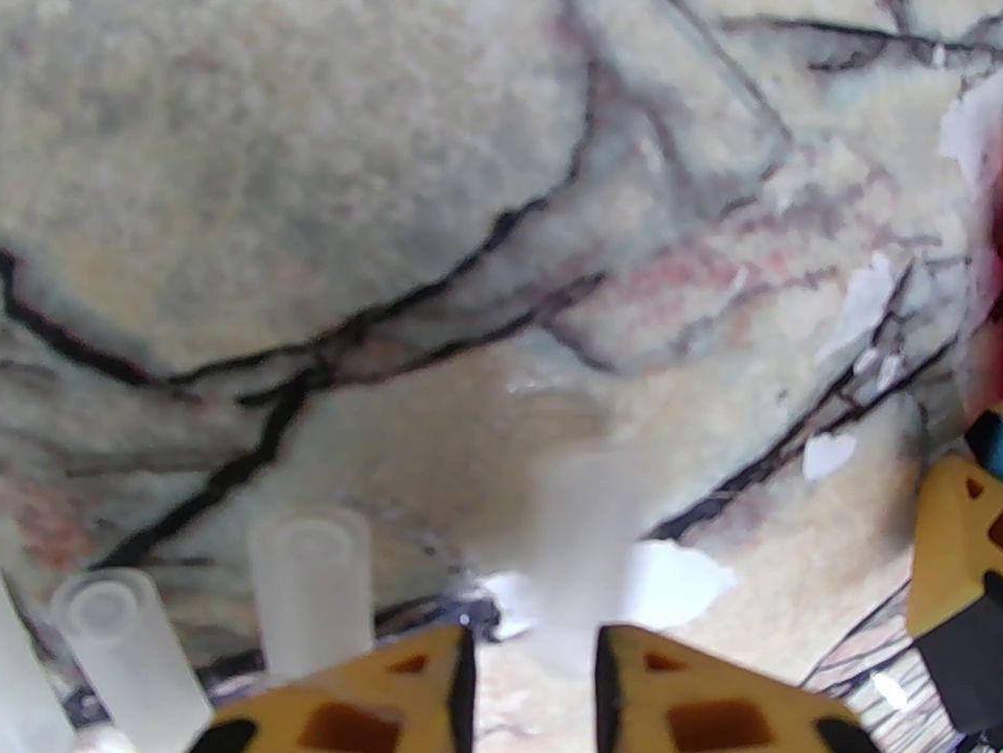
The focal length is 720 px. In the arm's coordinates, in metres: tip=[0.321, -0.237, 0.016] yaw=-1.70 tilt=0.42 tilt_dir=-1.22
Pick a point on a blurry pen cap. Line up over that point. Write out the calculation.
Blurry pen cap: pixel (584, 524)
Where the gripper would land: (477, 591)
Error right in the image ~ 0.017 m
Error up in the image ~ 0.008 m
Image right, in the arm's axes = (cos(yaw), sin(yaw)) = (cos(-1.70), sin(-1.70)) = (-0.129, -0.992)
Image up, in the arm's axes = (-sin(yaw), cos(yaw)) = (0.992, -0.129)
Move = error right * image right + error up * image up = 0.017 * (-0.129, -0.992) + 0.008 * (0.992, -0.129) = (0.006, -0.018) m
Target = tip + move = (0.321, -0.237) + (0.006, -0.018) = (0.327, -0.255) m
Length of the move = sqrt(0.006**2 + (-0.018)**2) = 0.019 m
Lined up before the move (within 0.02 m)? 0.019 < 0.02, so yes
